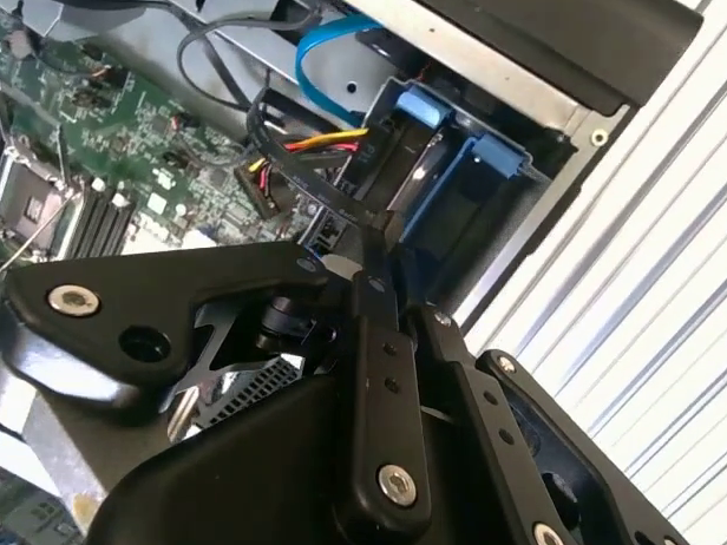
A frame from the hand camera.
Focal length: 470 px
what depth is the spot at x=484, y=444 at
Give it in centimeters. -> 7.7
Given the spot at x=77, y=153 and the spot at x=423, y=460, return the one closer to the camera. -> spot at x=423, y=460
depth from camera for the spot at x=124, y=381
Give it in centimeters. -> 6.3
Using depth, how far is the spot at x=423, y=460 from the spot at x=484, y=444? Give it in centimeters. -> 1.4
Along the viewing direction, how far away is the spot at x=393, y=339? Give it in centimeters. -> 9.6
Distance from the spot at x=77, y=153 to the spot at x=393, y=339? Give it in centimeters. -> 37.1
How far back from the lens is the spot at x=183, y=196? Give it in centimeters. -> 35.1
